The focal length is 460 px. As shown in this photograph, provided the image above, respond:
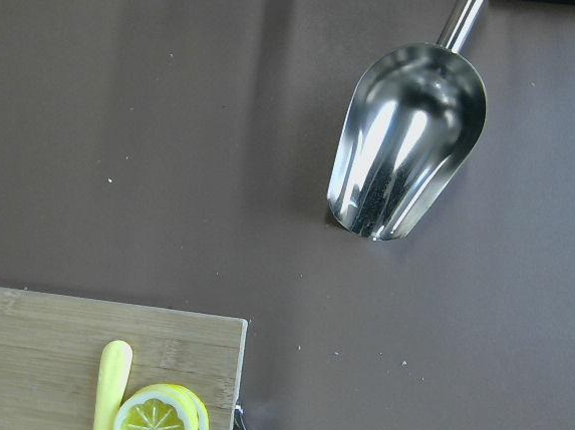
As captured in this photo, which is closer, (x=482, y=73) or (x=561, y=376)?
(x=561, y=376)

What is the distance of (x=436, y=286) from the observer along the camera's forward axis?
1.178 ft

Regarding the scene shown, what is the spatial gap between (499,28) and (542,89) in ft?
0.206

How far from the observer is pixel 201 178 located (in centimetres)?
38.4

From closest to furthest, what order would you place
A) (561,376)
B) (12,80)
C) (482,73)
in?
1. (561,376)
2. (482,73)
3. (12,80)

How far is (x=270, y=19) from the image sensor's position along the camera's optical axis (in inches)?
15.77

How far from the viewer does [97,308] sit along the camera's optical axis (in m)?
0.357

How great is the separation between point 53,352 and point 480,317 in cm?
32.7

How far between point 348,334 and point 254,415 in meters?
0.095

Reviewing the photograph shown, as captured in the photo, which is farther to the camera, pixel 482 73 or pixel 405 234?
pixel 482 73

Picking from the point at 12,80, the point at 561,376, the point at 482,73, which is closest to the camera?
the point at 561,376

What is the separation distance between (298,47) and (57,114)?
213mm

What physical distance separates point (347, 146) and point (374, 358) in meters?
0.164

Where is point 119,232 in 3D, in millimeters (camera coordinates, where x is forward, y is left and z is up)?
(382, 137, -14)

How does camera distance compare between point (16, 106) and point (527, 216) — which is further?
point (16, 106)

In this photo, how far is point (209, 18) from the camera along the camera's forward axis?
1.327 feet

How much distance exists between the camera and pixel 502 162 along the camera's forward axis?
36.9cm

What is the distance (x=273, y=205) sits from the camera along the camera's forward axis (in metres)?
0.377

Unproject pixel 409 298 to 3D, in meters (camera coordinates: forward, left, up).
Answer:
(0.359, -0.095, -0.065)

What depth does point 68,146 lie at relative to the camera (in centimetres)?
39.6

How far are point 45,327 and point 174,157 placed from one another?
0.165 metres

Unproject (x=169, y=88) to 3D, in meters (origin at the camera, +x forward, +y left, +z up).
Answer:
(0.397, 0.100, 0.107)

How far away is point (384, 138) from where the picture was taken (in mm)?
351
